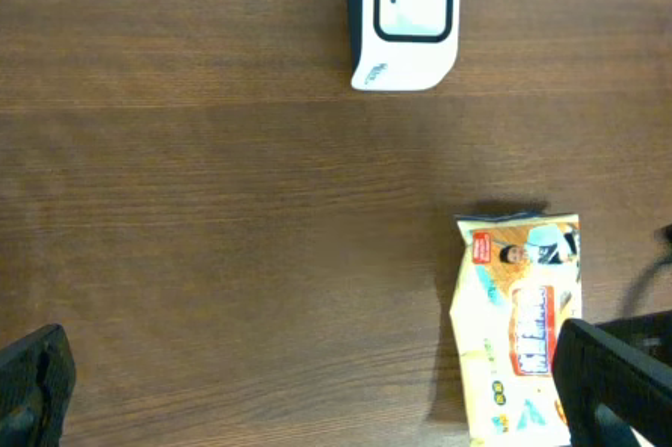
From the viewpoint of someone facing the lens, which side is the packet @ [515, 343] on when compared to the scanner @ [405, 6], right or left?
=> left
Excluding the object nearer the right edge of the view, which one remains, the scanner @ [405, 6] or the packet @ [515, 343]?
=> the scanner
